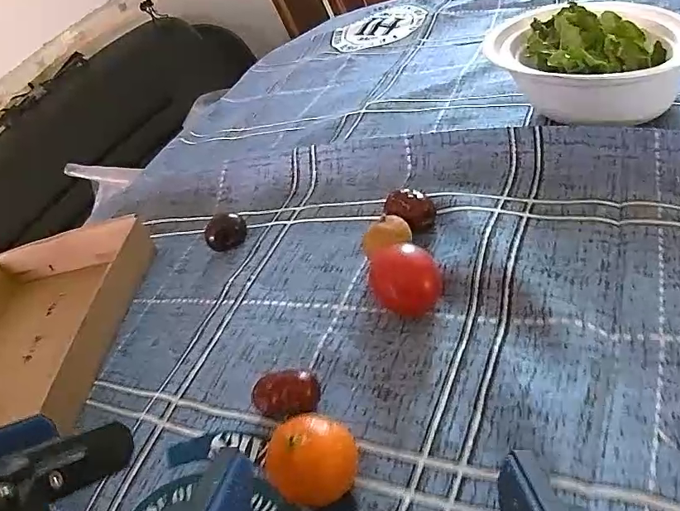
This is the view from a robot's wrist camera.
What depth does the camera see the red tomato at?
22.5 cm.
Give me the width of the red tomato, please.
3.3 cm.
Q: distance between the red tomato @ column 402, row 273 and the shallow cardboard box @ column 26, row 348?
31.3 cm.
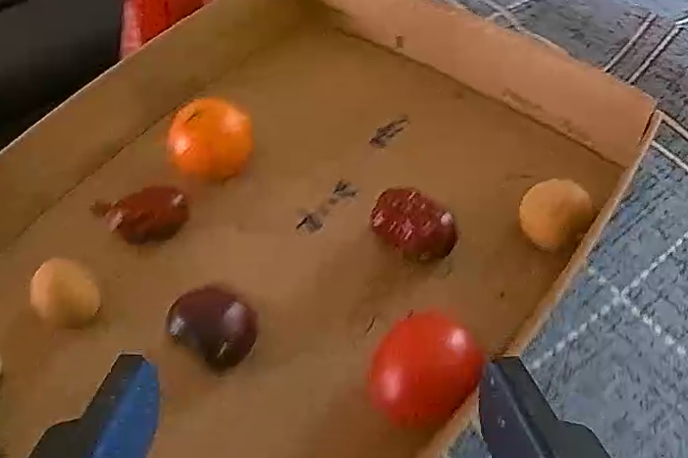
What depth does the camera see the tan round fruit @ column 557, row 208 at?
19.5 cm.
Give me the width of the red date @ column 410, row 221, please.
2.1 cm.
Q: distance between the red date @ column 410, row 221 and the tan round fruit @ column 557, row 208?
5.1 cm.
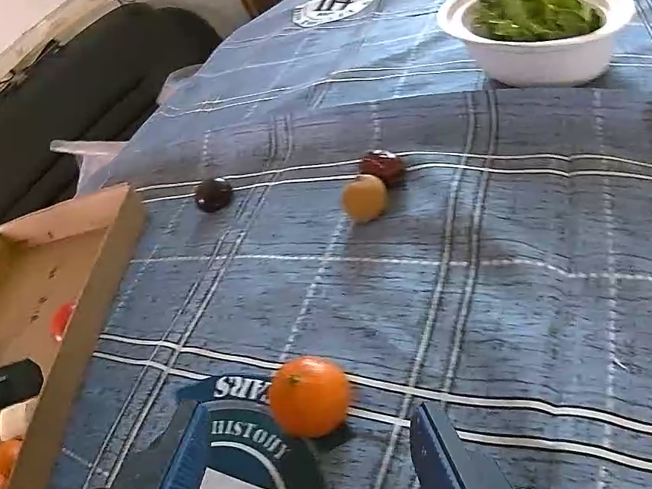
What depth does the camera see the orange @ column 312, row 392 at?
18.2 cm.
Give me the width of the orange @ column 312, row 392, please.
3.4 cm.
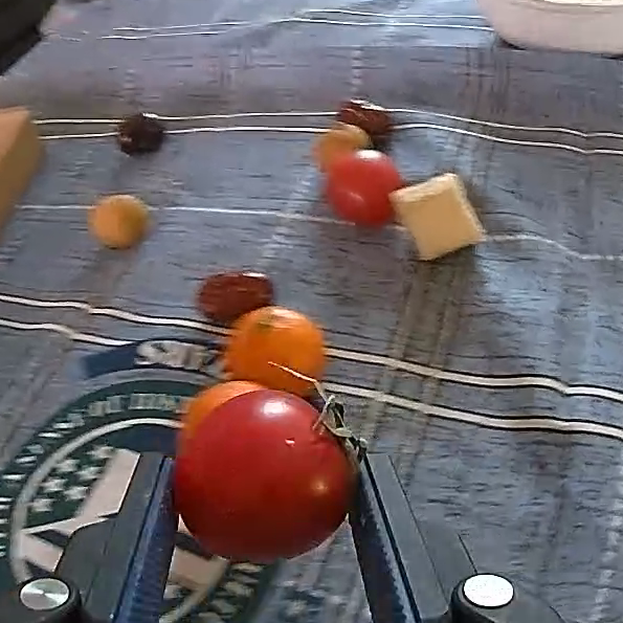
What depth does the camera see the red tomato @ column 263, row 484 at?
10.5 cm.
